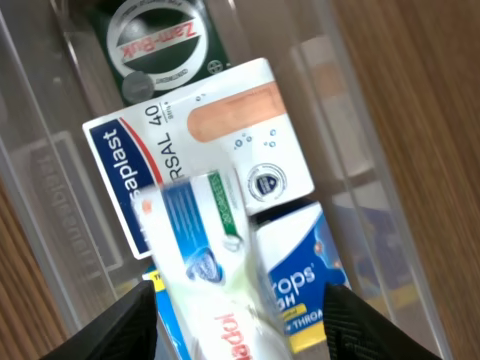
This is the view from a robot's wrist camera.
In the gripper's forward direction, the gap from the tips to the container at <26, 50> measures 0.15 m.
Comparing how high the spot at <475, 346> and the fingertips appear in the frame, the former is lower.
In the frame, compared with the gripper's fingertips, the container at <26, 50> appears higher.
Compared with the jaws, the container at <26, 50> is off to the left.
